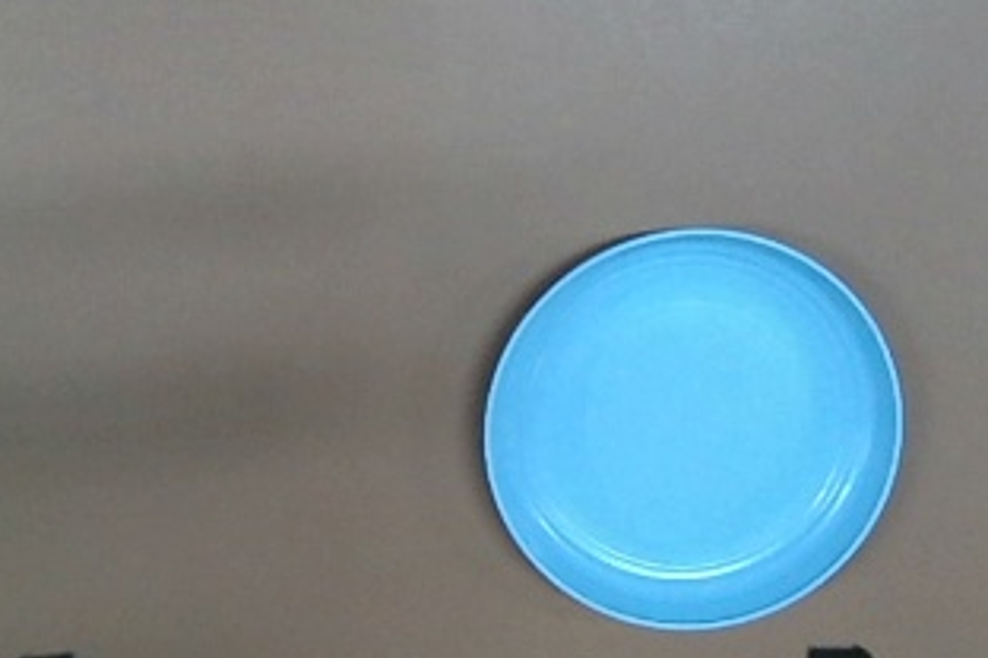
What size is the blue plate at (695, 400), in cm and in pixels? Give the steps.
Real size ≈ 19.5 cm
Edge pixels: (550, 573), (841, 282)
Apparent size = sqrt((841 - 550)^2 + (573 - 282)^2) = 412 px
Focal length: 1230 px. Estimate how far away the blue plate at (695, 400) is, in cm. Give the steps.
Distance from the camera = focal length * real size / apparent size = 1230 * 19.5 / 412 = 58.2 cm
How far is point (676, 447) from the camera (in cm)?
59.6
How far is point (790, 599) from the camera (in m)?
0.587
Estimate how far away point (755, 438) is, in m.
0.597
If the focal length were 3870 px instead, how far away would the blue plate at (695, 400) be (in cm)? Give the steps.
Distance from the camera = focal length * real size / apparent size = 3870 * 19.5 / 412 = 183.2 cm
